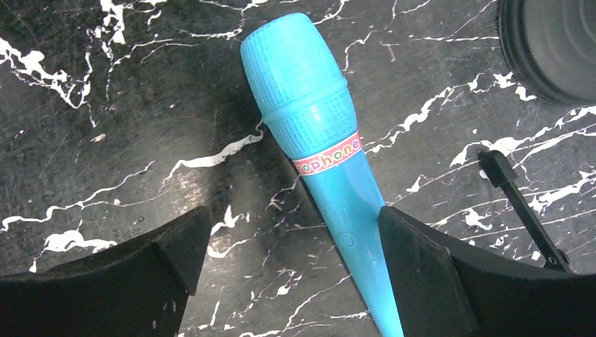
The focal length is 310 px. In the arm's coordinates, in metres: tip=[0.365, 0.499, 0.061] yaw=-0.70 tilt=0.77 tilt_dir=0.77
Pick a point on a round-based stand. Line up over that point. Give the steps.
Round-based stand: at (547, 27)
Going straight down, the gripper lands at: (279, 195)
Offset right in the picture ≈ 0.150 m
Offset up in the picture ≈ 0.095 m
Picture right, in the arm's axes = (cos(yaw), sin(yaw)) = (cos(-0.70), sin(-0.70)) = (0.765, -0.644)
Picture up, in the arm's axes = (-sin(yaw), cos(yaw)) = (0.644, 0.765)
Move = offset right * picture right + offset up * picture up = 0.150 * (0.765, -0.644) + 0.095 * (0.644, 0.765) = (0.176, -0.024) m
Goal = tip + move = (0.365, 0.499) + (0.176, -0.024) = (0.541, 0.475) m
Distance to move = sqrt(0.176^2 + (-0.024)^2) = 0.178 m
Lined up to begin with (within 0.02 m)? 0.178 >= 0.02, so no
